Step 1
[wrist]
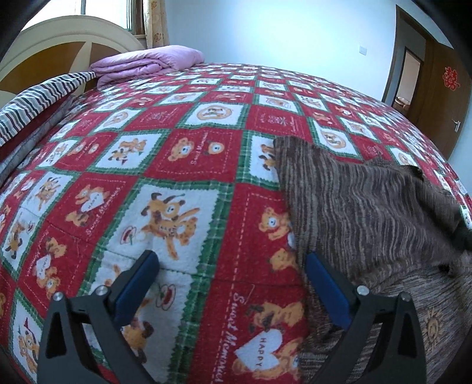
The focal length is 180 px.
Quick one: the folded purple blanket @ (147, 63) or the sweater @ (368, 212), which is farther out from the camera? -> the folded purple blanket
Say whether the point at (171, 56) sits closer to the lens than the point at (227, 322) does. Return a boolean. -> false
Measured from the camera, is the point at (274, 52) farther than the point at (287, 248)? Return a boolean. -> true
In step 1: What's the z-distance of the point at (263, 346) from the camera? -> 0.074m
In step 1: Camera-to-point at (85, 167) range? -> 0.175m
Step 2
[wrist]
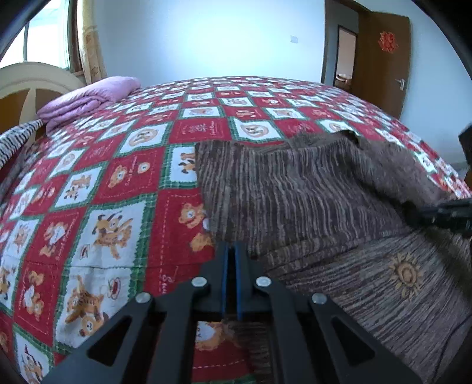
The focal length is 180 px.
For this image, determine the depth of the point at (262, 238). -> 0.130m
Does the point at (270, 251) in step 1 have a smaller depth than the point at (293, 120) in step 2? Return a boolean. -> true
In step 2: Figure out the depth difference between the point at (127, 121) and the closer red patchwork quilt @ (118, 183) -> 0.171m
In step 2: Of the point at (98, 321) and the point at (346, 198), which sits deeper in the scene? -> the point at (346, 198)
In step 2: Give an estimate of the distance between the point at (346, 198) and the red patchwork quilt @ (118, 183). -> 0.257m
